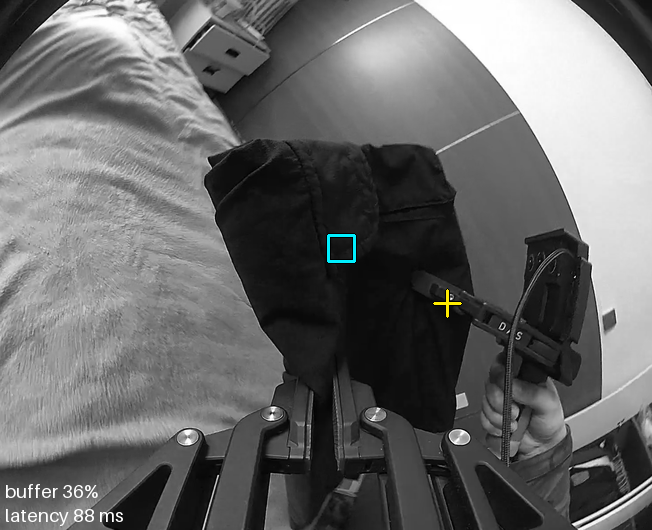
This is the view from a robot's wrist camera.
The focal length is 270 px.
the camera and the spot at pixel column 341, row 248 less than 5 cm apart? no
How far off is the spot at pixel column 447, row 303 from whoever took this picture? Close to 16.1 cm.
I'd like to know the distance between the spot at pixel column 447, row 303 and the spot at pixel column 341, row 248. The distance is about 9.2 cm.
